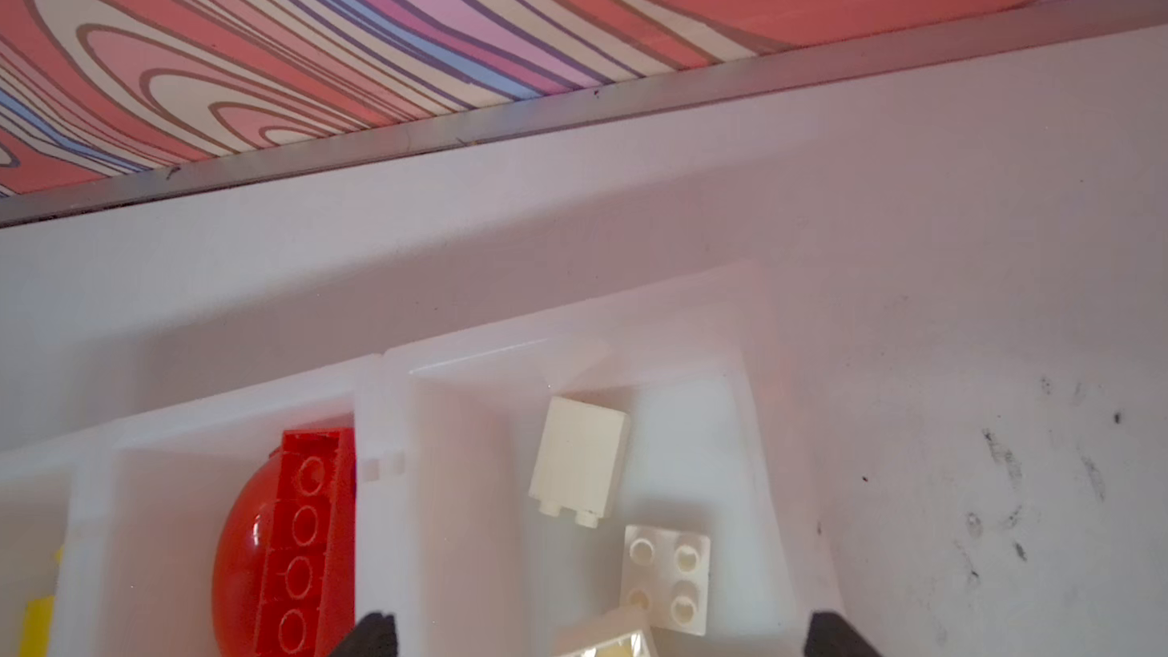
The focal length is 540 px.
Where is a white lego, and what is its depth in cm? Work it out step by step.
Position in the image: (663, 583)
Opposite edges: (622, 576), (707, 583)
Size in the image = √((707 - 622)² + (583 - 576)²) = 85 px
True size ≈ 3.2 cm
Distance from the camera = focal length × true size / size in the image = 540 × 3.2 / 85 = 20.3 cm
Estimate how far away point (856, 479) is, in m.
0.202
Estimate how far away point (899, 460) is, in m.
0.200
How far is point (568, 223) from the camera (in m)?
0.263
